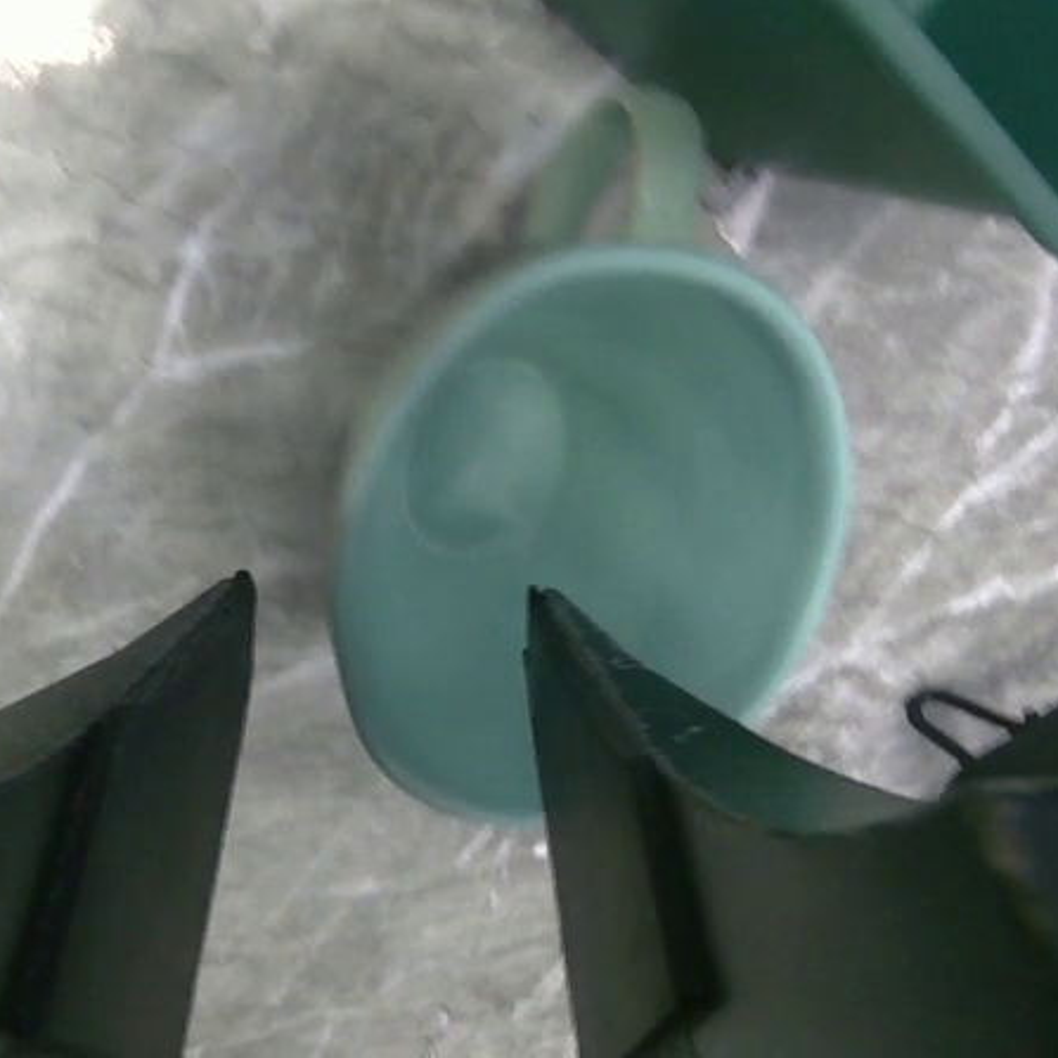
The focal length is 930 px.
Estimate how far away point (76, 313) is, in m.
0.163
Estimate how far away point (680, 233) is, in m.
0.131
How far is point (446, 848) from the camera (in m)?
0.230
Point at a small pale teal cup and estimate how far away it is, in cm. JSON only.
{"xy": [618, 493], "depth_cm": 18.5}
